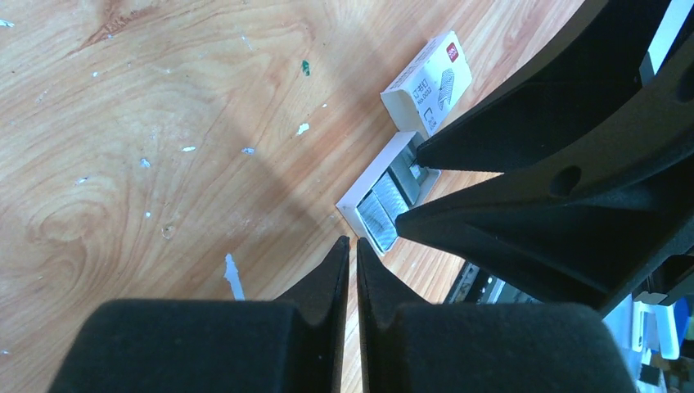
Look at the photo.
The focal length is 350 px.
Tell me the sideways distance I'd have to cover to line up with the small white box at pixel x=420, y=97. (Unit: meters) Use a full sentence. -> The sideways correction needed to align the end effector with the small white box at pixel x=420, y=97 is 0.032m right.
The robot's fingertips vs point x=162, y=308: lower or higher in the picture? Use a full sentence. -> The robot's fingertips are higher in the picture.
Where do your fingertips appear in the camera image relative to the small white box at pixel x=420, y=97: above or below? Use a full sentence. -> The fingertips appear below the small white box at pixel x=420, y=97 in the camera image.
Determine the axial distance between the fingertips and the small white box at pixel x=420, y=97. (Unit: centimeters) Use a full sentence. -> The axial distance from the jaws to the small white box at pixel x=420, y=97 is 6.5cm.
